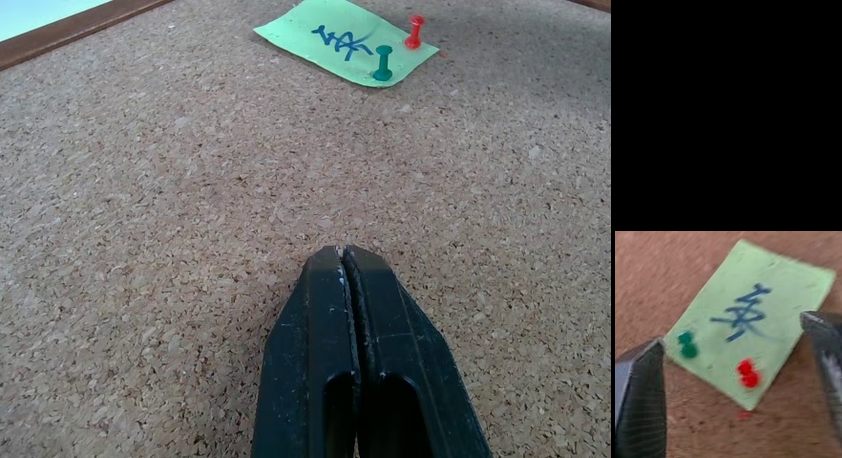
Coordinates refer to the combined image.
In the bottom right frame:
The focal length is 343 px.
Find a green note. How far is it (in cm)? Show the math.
Location: (752, 321)
Opposite edges: (706, 284), (795, 345)
Apparent size = √((795 - 706)² + (345 - 284)²) = 108 px
Real size ≈ 5.3 cm
Distance from the camera = focal length · real size / apparent size = 343 · 5.3 / 108 = 16.8 cm
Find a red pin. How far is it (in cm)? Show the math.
Location: (748, 372)
Opposite edges: (740, 361), (755, 387)
Apparent size = √((755 - 740)² + (387 - 361)²) = 30 px
Real size ≈ 1.2 cm
Distance from the camera = focal length · real size / apparent size = 343 · 1.2 / 30 = 13.7 cm
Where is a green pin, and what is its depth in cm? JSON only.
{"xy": [688, 345], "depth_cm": 15.5}
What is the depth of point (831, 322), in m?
0.087
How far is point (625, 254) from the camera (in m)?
0.191
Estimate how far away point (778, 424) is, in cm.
13.3
